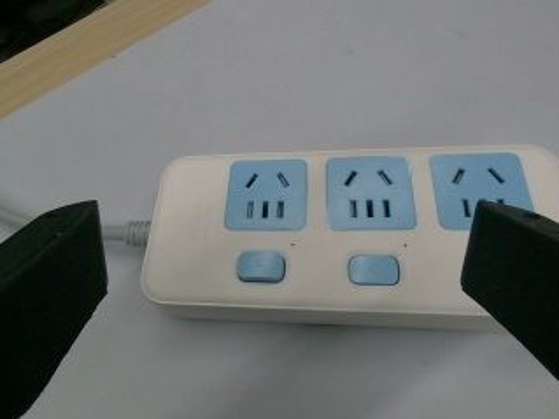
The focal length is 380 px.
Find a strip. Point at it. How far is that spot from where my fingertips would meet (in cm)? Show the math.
Where the fingertips would meet: pixel (288, 235), depth ≈ 11.4 cm
Strip: pixel (358, 232), depth ≈ 14.7 cm
Ahead = object depth - fingertip depth = 14.7 - 11.4 = 3.3 cm
Right of the fingertips ≈ 3.0 cm
Down from the fingertips ≈ 0.1 cm
Total distance = √(ahead² + right² + down²) = √(3.3² + 3.0² + 0.1²) = 4.5 cm
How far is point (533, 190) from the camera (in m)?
0.14
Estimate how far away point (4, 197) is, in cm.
22.5
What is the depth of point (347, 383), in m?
0.15
